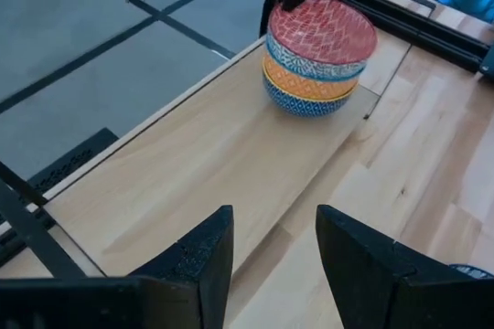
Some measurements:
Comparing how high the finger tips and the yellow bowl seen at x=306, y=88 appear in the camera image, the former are lower.
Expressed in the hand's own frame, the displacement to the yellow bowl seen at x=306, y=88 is 5.3 cm right, 2.6 cm up and 24.5 cm forward.
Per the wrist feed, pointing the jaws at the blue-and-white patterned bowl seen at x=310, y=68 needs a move up.
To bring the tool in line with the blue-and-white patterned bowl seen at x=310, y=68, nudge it right.
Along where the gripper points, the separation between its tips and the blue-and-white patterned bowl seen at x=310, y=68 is 23.2 cm.
